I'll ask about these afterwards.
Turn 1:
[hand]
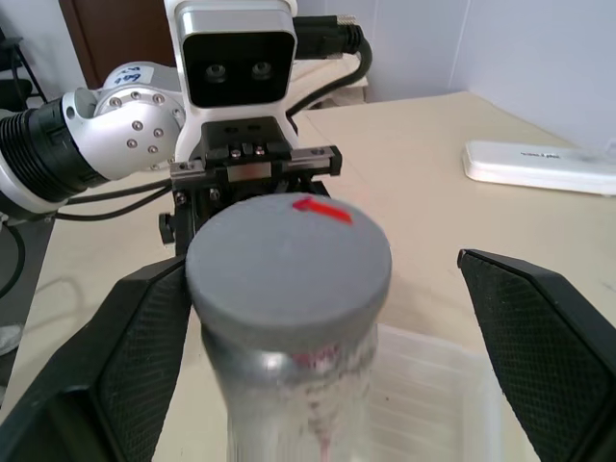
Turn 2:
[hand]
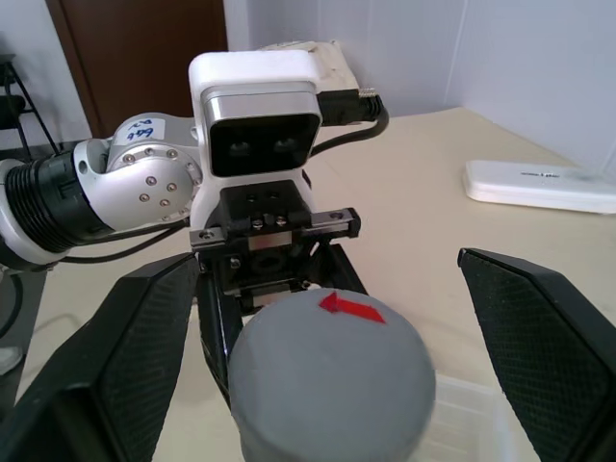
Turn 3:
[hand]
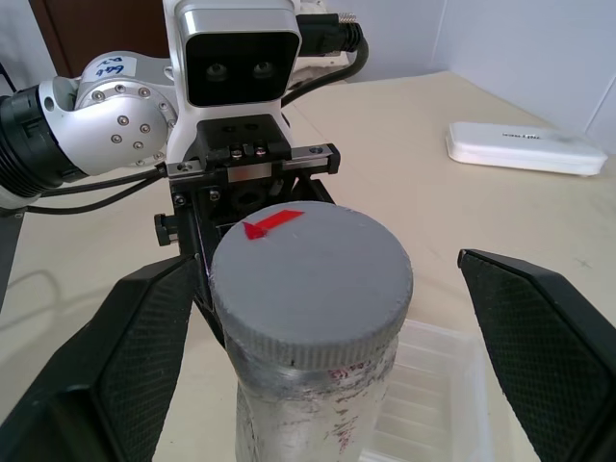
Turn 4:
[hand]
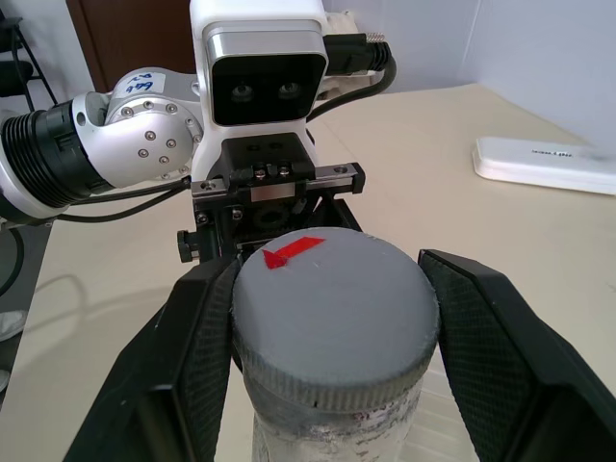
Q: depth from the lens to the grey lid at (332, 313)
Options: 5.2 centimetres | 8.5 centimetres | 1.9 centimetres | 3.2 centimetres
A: 8.5 centimetres
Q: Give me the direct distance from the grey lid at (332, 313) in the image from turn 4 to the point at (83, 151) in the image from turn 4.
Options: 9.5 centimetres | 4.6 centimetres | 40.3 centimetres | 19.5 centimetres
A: 19.5 centimetres
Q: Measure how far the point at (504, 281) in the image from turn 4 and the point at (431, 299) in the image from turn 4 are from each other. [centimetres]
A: 1.9 centimetres
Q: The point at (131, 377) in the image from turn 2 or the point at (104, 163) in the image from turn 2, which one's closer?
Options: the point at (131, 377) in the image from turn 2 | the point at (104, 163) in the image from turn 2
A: the point at (131, 377) in the image from turn 2
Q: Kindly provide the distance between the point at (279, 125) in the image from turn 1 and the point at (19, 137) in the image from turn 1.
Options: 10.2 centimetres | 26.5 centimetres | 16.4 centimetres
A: 16.4 centimetres
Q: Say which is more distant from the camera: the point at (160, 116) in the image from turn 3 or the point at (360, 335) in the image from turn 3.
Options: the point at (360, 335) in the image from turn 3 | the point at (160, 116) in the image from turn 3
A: the point at (160, 116) in the image from turn 3
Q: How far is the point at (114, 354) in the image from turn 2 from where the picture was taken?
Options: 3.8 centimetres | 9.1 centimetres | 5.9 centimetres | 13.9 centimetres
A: 5.9 centimetres
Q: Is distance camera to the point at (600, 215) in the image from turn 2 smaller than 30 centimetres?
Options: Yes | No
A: No
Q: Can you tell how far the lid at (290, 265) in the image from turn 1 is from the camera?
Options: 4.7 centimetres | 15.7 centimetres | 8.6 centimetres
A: 8.6 centimetres
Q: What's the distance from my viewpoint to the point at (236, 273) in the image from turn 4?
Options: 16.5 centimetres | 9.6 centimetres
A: 9.6 centimetres
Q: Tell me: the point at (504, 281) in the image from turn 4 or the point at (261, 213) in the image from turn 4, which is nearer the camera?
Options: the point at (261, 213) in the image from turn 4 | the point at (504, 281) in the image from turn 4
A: the point at (504, 281) in the image from turn 4
